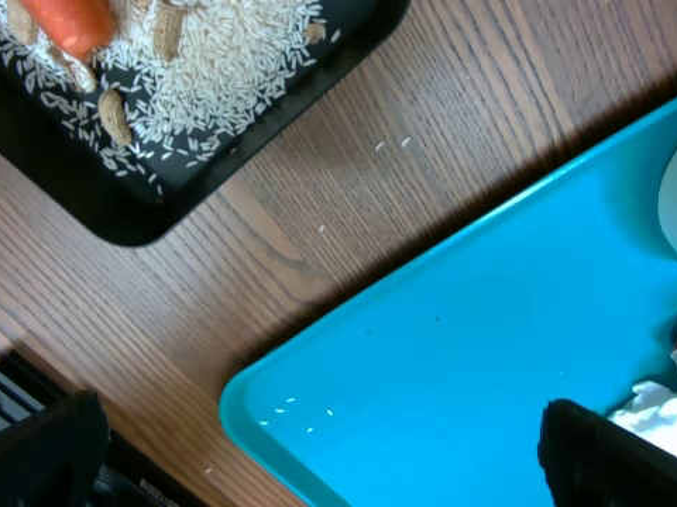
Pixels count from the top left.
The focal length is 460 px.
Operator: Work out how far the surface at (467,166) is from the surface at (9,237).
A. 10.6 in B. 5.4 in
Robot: A
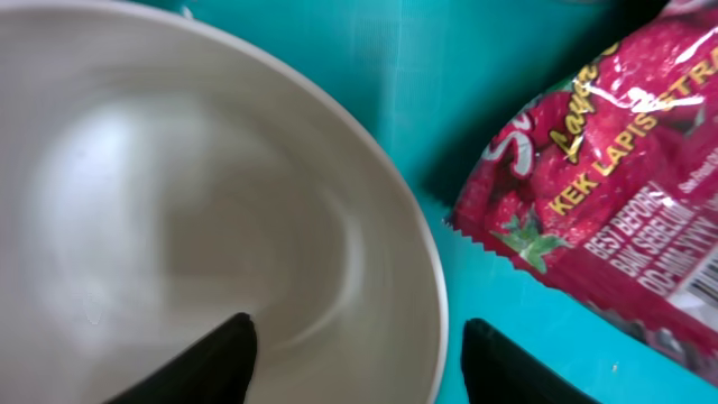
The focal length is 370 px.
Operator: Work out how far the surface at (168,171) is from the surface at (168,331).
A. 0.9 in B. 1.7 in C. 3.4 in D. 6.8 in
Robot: B
